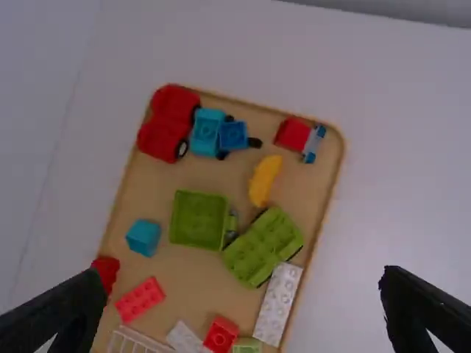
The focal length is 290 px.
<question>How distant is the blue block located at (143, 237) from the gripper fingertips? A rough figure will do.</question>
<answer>11 inches.</answer>
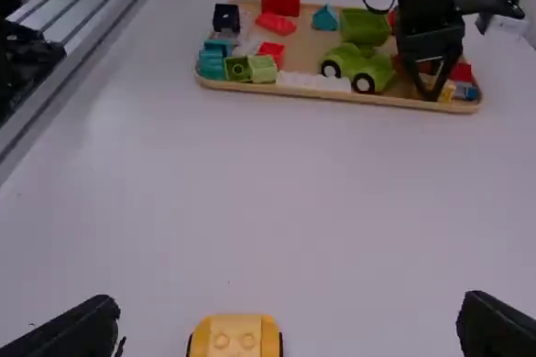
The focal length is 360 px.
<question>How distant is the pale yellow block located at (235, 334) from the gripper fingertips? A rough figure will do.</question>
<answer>6 inches.</answer>
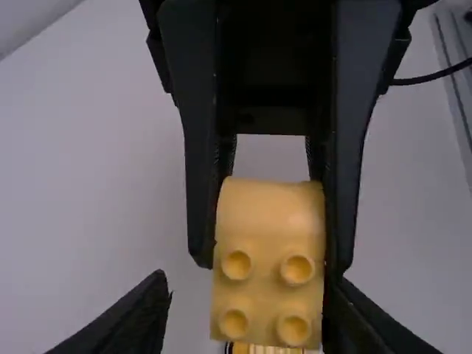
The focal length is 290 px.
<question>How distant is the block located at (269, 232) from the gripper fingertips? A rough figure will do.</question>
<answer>1 inch.</answer>
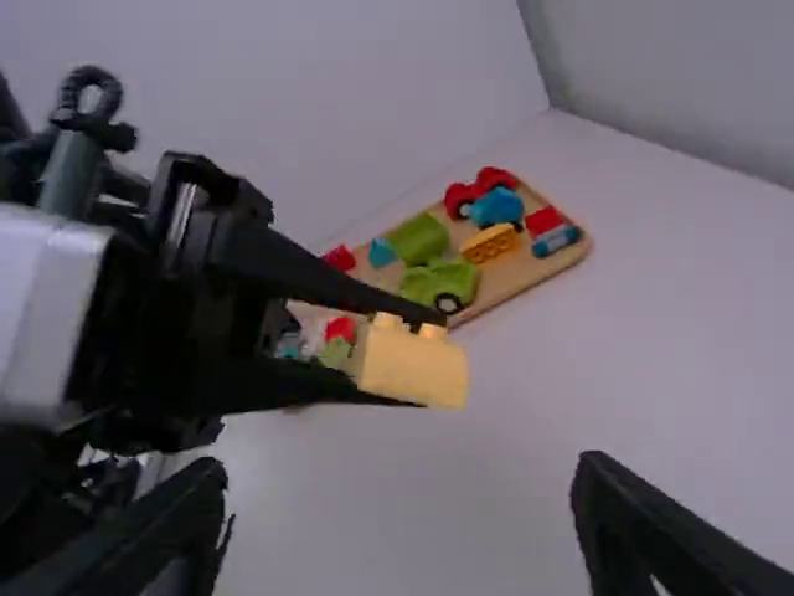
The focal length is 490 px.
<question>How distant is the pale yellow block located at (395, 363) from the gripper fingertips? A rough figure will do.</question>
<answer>2 inches.</answer>
